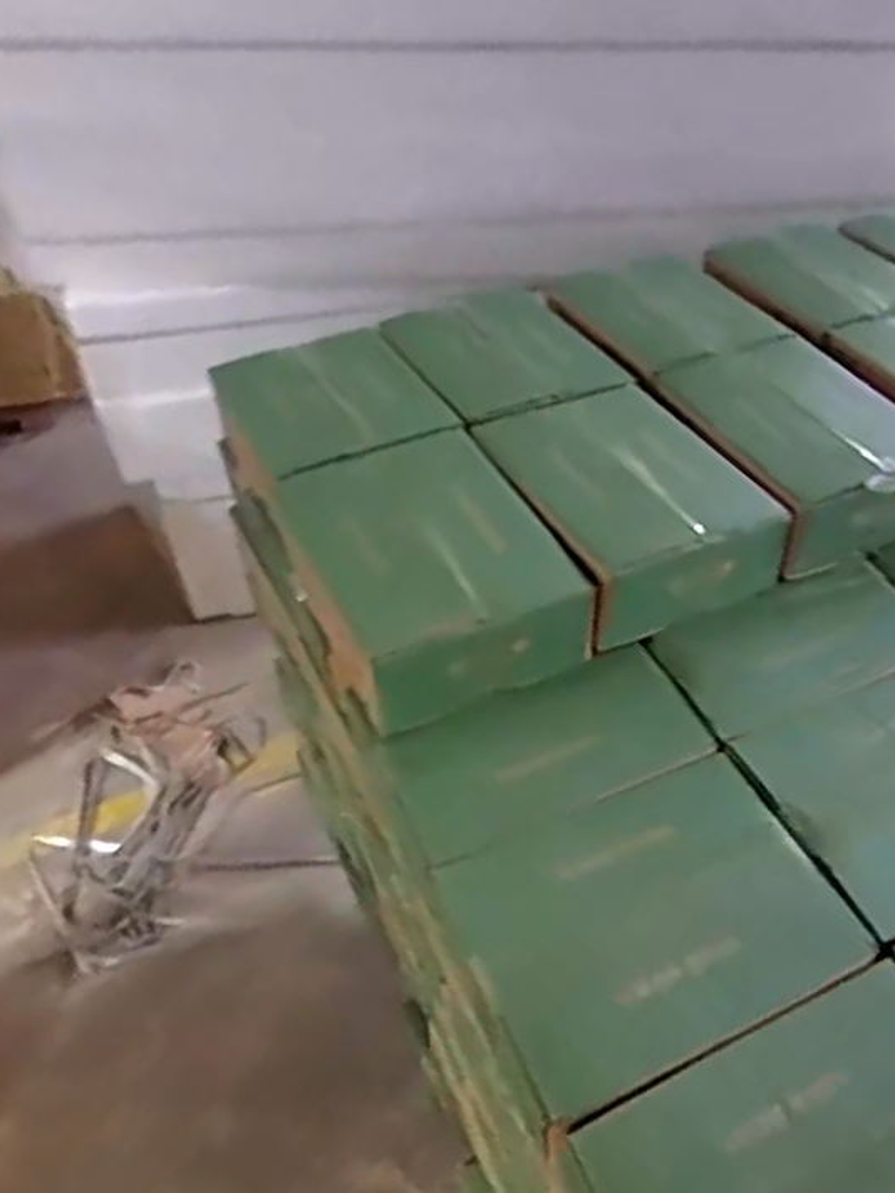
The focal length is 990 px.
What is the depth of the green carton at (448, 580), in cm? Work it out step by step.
Edges: (331, 680), (590, 582)
True size: about 23.7 cm
Size in pixels = sqrt((590 - 331)^2 + (680 - 582)^2) = 277 px
Depth = focal length * true size / size in pixels = 990 * 23.7 / 277 = 84.7 cm
